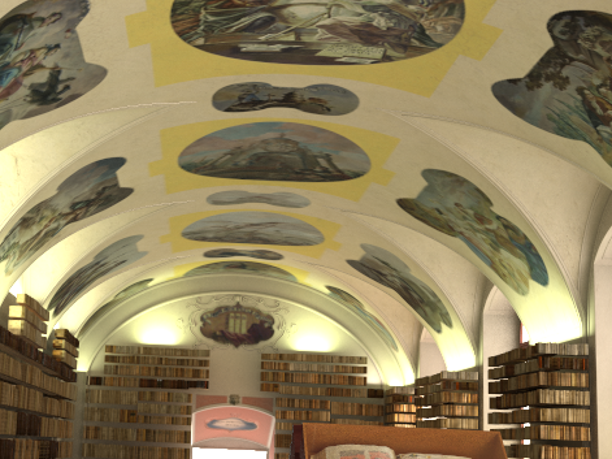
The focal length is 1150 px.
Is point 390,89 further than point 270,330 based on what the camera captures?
No

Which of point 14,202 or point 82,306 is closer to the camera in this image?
point 14,202

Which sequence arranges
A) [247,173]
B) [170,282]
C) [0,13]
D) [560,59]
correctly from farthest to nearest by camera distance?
[170,282] > [247,173] > [560,59] > [0,13]

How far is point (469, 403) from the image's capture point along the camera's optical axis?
29.3 metres

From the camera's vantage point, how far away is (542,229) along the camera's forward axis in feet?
68.5

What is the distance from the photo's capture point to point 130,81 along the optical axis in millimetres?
17003

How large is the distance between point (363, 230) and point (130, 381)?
12.0 meters

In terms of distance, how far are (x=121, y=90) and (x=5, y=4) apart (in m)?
4.74

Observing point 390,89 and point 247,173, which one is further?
point 247,173

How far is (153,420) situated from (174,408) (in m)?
0.76

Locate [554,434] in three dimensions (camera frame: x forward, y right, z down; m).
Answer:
(20.40, 4.21, 3.51)

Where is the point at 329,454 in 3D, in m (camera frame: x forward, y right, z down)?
(7.15, 0.14, 1.38)

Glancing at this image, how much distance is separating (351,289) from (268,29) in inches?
799

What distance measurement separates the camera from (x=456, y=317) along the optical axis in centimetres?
2906

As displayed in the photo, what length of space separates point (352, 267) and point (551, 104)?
16582mm

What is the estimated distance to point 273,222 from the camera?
29.7m

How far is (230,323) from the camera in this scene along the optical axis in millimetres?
38043

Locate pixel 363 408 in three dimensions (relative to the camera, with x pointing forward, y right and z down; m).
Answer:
(37.15, 1.78, 5.70)

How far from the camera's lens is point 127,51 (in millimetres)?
15730

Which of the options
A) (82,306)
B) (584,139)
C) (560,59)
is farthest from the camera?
(82,306)

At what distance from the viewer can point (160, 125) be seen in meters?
19.8

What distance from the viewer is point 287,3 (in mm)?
15049

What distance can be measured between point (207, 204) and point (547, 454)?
34.3 feet
